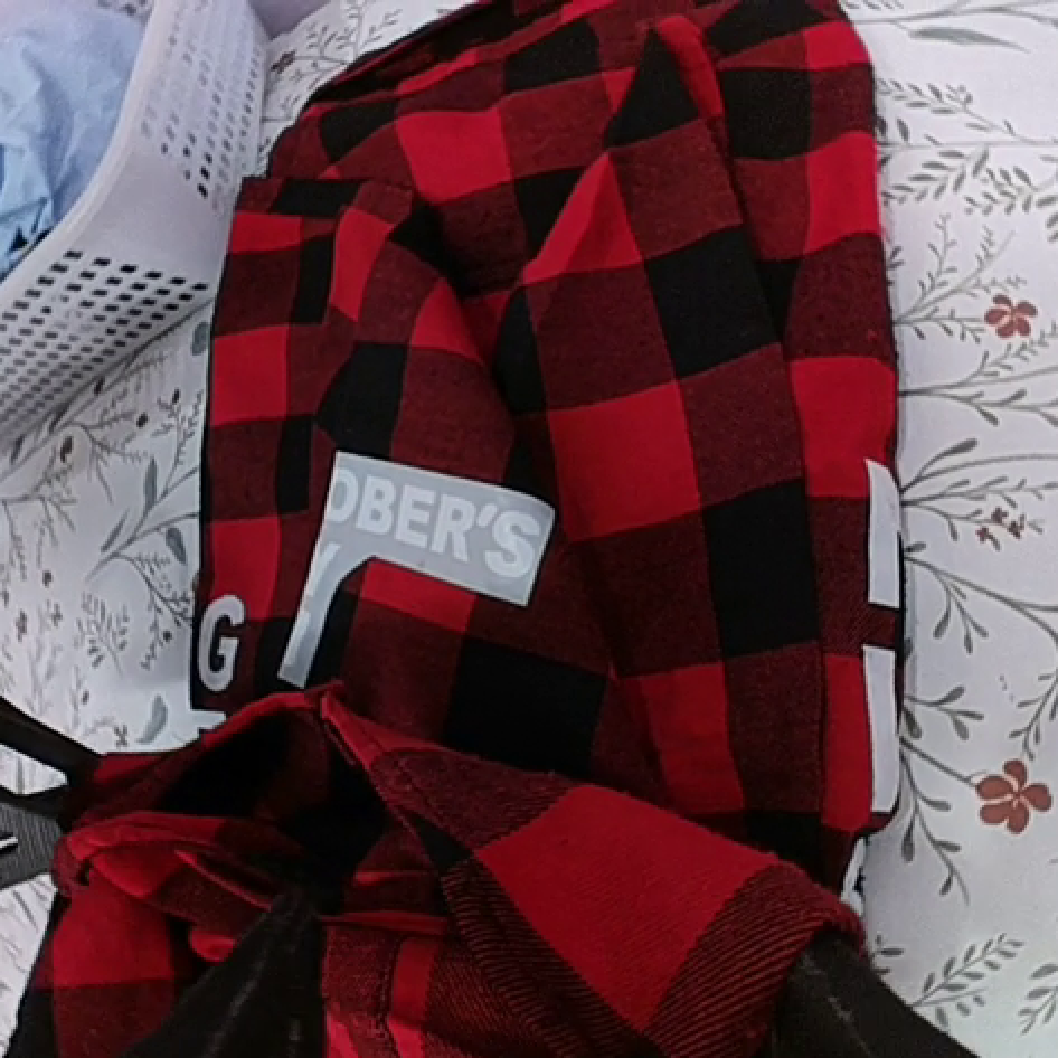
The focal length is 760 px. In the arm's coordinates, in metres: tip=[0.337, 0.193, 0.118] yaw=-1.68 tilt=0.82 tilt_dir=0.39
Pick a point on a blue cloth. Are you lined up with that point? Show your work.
Blue cloth: pixel (14, 135)
Spot straight below the gripper: (533, 923)
Offset right in the image ≈ -0.285 m
Offset up in the image ≈ 0.303 m
Image right, in the arm's axes = (cos(yaw), sin(yaw)) = (cos(-1.68), sin(-1.68)) = (-0.109, -0.994)
Image up, in the arm's axes = (-sin(yaw), cos(yaw)) = (0.994, -0.109)
Move = offset right * image right + offset up * image up = -0.285 * (-0.109, -0.994) + 0.303 * (0.994, -0.109) = (0.332, 0.250) m
New position = tip + move = (0.337, 0.193) + (0.332, 0.250) = (0.669, 0.443) m
Distance to move = sqrt(0.332^2 + 0.250^2) = 0.416 m
Lined up (within 0.02 m)? 0.416 >= 0.02, so no
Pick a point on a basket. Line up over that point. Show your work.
Basket: pixel (119, 274)
Spot straight below the gripper: (533, 923)
Offset right in the image ≈ -0.203 m
Offset up in the image ≈ 0.201 m
Image right, in the arm's axes = (cos(yaw), sin(yaw)) = (cos(-1.68), sin(-1.68)) = (-0.109, -0.994)
Image up, in the arm's axes = (-sin(yaw), cos(yaw)) = (0.994, -0.109)
Move = offset right * image right + offset up * image up = -0.203 * (-0.109, -0.994) + 0.201 * (0.994, -0.109) = (0.222, 0.180) m
New position = tip + move = (0.337, 0.193) + (0.222, 0.180) = (0.559, 0.373) m
Distance to move = sqrt(0.222^2 + 0.180^2) = 0.286 m
Lined up before moving (within 0.02 m)? 0.286 >= 0.02, so no
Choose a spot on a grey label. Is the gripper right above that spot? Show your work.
Grey label: pixel (470, 535)
Spot straight below the gripper: (533, 923)
Offset right in the image ≈ -0.052 m
Offset up in the image ≈ 0.077 m
Image right, in the arm's axes = (cos(yaw), sin(yaw)) = (cos(-1.68), sin(-1.68)) = (-0.109, -0.994)
Image up, in the arm's axes = (-sin(yaw), cos(yaw)) = (0.994, -0.109)
Move = offset right * image right + offset up * image up = -0.052 * (-0.109, -0.994) + 0.077 * (0.994, -0.109) = (0.082, 0.043) m
New position = tip + move = (0.337, 0.193) + (0.082, 0.043) = (0.419, 0.236) m
Distance to move = sqrt(0.082^2 + 0.043^2) = 0.093 m
Lined up (within 0.02 m)? 0.093 >= 0.02, so no
